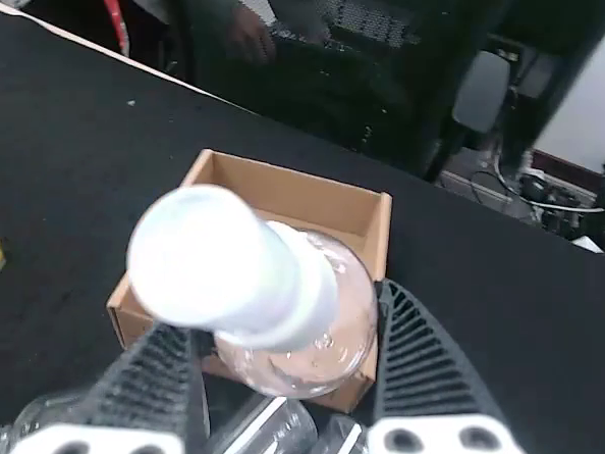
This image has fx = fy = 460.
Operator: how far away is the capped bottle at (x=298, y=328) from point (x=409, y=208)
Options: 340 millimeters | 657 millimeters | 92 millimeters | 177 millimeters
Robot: 340 millimeters
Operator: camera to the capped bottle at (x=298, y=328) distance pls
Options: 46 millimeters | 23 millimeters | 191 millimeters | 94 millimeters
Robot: 94 millimeters
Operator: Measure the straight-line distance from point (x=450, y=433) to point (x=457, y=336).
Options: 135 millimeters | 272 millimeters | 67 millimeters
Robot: 272 millimeters
